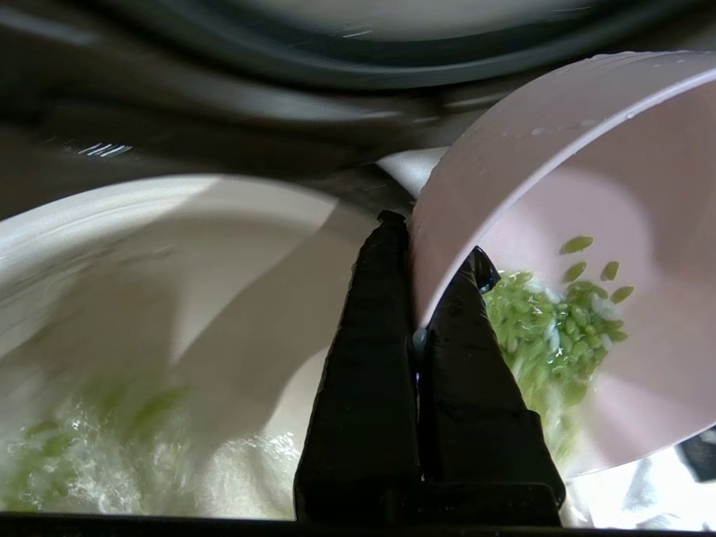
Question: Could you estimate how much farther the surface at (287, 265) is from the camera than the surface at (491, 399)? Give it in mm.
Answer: Around 135 mm, I think.

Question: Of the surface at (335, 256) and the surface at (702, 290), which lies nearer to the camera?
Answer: The nearer one is the surface at (702, 290).

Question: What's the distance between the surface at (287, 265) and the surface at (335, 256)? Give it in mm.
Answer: Roughly 22 mm in a straight line.

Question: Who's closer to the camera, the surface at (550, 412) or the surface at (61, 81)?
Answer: Pretty sure it's the surface at (61, 81).

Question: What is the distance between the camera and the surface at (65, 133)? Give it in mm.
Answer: I'd say 150 mm.

